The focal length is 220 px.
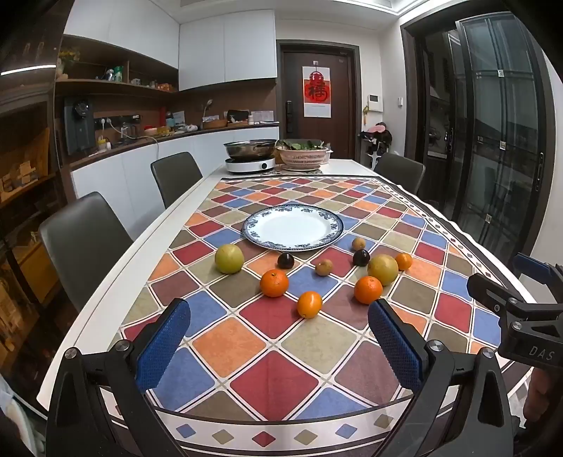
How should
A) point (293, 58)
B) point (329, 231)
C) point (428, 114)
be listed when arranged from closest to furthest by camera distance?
point (329, 231) < point (428, 114) < point (293, 58)

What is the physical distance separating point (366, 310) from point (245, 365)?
17.1 cm

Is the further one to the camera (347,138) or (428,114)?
(347,138)

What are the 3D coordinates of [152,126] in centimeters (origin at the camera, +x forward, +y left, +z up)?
(171.4, 129.9, 115.7)

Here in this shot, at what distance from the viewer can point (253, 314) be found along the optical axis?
0.273m

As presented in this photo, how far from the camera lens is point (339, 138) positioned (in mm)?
2390

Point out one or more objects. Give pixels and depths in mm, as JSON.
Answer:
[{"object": "bare plate", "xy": [293, 228], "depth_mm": 475}, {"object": "tablecloth", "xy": [270, 326], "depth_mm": 255}]

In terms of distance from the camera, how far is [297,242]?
423mm

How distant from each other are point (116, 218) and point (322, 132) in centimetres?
235.6

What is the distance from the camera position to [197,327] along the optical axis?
25.0cm

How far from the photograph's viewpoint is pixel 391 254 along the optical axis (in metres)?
0.376

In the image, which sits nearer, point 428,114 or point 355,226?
point 355,226

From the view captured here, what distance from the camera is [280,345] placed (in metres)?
0.230

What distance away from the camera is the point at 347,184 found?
0.789 m

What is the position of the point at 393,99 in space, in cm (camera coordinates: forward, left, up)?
(172.9, -122.8, 149.9)

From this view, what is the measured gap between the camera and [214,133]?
6.276 feet

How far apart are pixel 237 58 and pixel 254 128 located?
790mm

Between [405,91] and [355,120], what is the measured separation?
0.779 m
